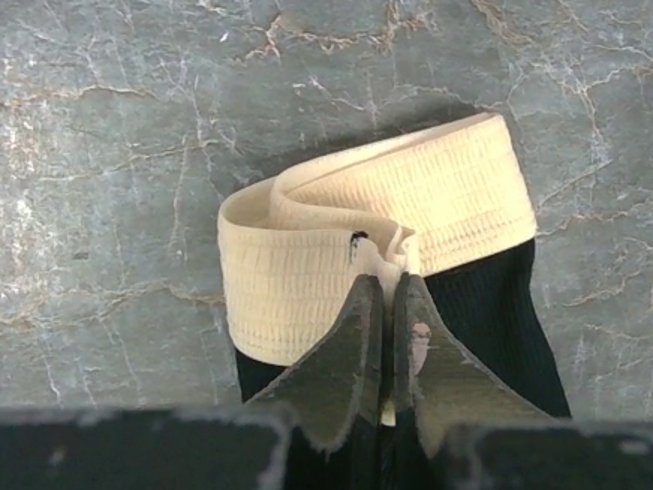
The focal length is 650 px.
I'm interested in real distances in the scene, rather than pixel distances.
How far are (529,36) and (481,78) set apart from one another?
0.019 m

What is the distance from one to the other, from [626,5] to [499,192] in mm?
71

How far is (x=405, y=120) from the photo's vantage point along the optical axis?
17.7 centimetres

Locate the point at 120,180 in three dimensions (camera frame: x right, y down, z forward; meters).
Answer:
(-0.051, -0.016, 0.168)

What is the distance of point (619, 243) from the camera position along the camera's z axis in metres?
0.198

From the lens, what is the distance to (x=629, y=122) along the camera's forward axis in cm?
18.8

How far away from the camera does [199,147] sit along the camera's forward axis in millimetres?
169

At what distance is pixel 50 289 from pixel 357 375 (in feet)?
0.359

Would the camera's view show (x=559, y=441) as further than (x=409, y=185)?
No

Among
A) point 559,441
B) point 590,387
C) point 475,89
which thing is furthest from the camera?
point 590,387

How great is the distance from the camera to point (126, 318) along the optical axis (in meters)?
0.176

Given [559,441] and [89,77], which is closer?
[559,441]

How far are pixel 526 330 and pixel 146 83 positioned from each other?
12.9 cm

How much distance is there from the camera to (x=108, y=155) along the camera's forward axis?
16.6cm

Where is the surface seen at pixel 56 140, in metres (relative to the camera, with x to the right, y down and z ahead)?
(-0.065, -0.026, 0.163)

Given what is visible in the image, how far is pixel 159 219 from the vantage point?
0.172m

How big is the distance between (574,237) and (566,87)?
0.152ft

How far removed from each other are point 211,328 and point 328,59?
3.10 inches

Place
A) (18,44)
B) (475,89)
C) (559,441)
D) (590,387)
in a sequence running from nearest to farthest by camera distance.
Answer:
(559,441) < (18,44) < (475,89) < (590,387)

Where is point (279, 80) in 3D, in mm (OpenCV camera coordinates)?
(-12, -43, 168)

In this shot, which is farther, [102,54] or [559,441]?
[102,54]

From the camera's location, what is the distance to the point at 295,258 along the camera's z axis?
157 millimetres

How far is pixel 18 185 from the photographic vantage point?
0.164 meters
